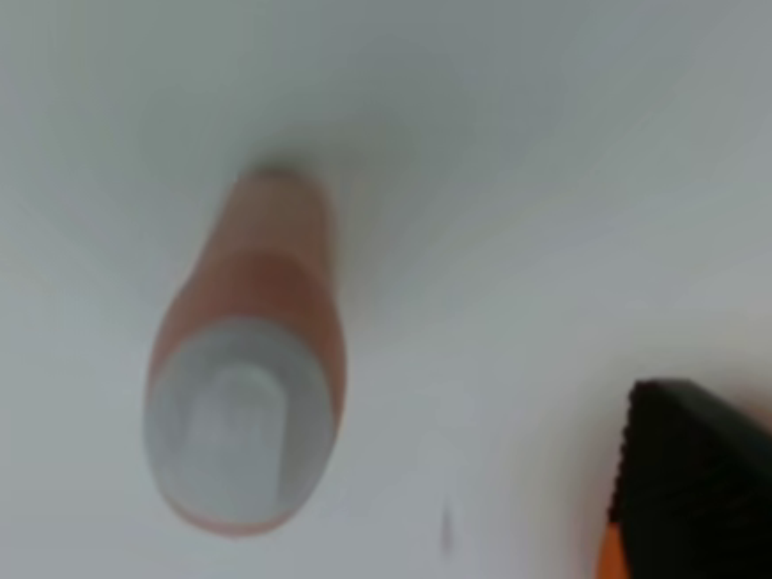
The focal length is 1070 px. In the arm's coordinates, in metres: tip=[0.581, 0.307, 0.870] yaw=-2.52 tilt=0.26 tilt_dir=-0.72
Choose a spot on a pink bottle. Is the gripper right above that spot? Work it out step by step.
Pink bottle: at (247, 369)
Going straight down, the gripper lands at: (286, 267)
Gap right in the image ≈ -0.006 m
Gap up in the image ≈ -0.008 m
Image right, in the arm's axes = (cos(yaw), sin(yaw)) = (cos(-2.52), sin(-2.52)) = (-0.813, -0.582)
Image up, in the arm's axes = (-sin(yaw), cos(yaw)) = (0.582, -0.813)
Move = gap right × image right + gap up × image up = -0.006 × (-0.813, -0.582) + (-0.008) × (0.582, -0.813) = (0.000, 0.010) m
New position = tip + move = (0.581, 0.307) + (0.000, 0.010) = (0.581, 0.317) m
Distance to move = √(0.000² + 0.010²) = 0.010 m
Lined up (within 0.02 m)? 0.010 < 0.02, so yes
